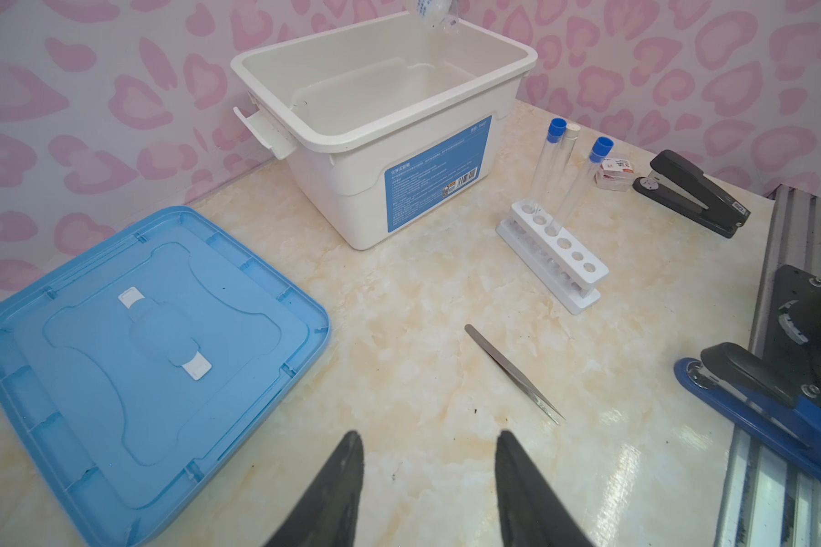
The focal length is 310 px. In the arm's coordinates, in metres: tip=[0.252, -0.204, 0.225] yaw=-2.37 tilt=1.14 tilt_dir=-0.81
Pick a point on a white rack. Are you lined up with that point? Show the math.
White rack: at (553, 258)
Where the gripper would land if lowered vertically: (420, 504)
Gap right in the image ≈ 0.163 m
Gap up in the image ≈ 0.225 m
Image right, in the arm's axes = (cos(yaw), sin(yaw)) = (cos(-2.37), sin(-2.37)) = (-0.717, -0.697)
Image up, in the arm's axes = (-sin(yaw), cos(yaw)) = (0.697, -0.717)
Move = gap right × image right + gap up × image up = 0.163 × (-0.717, -0.697) + 0.225 × (0.697, -0.717) = (0.040, -0.275) m
New position = tip + move = (0.252, -0.204) + (0.040, -0.275) = (0.292, -0.479) m
Distance to move = √(0.040² + (-0.275)²) = 0.278 m
Lined up (within 0.02 m)? 0.278 ≥ 0.02, so no
